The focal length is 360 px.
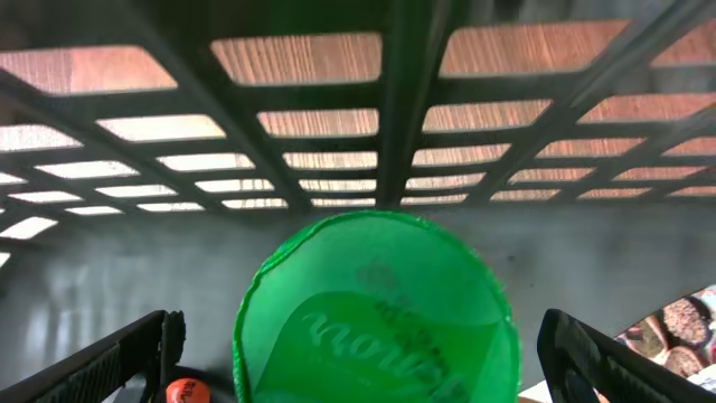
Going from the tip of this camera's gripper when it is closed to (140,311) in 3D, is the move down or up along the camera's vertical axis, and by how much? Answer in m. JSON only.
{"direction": "down", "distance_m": 0.019}

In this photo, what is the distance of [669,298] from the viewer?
0.530 ft

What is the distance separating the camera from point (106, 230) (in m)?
0.169

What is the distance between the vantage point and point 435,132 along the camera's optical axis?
0.092m

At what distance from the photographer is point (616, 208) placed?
164 millimetres

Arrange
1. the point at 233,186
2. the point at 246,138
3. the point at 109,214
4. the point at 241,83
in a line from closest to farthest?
the point at 241,83
the point at 246,138
the point at 233,186
the point at 109,214

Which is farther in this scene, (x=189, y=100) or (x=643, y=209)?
(x=643, y=209)

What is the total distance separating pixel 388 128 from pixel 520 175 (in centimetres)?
6.2

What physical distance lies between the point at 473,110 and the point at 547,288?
119 millimetres

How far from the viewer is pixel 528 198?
15.3cm

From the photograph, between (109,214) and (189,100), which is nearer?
(189,100)

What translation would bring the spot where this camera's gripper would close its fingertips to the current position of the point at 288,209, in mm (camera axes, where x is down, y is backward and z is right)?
(-30, -61, -29)

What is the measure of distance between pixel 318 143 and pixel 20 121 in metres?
0.065

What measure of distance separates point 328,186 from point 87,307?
0.140 meters

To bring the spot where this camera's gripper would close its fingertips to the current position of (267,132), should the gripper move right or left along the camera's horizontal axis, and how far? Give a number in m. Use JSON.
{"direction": "left", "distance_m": 0.021}

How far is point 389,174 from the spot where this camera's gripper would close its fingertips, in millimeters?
51

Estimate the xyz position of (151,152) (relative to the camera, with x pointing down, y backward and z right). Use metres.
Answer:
(-0.013, -0.097, -0.055)

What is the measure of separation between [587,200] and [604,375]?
0.361ft

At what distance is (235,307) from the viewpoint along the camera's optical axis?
17.0cm

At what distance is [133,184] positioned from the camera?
12.1 cm

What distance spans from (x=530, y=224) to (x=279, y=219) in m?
0.115

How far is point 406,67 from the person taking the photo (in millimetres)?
66

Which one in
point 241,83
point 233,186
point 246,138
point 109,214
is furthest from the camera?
point 109,214

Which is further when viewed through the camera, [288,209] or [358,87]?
[288,209]

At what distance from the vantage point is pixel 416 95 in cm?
7.5

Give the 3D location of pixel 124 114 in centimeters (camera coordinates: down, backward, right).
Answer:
(-1.9, -7.7, -5.0)

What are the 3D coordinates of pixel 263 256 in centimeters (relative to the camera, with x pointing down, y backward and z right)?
(2.6, -17.2, -4.5)
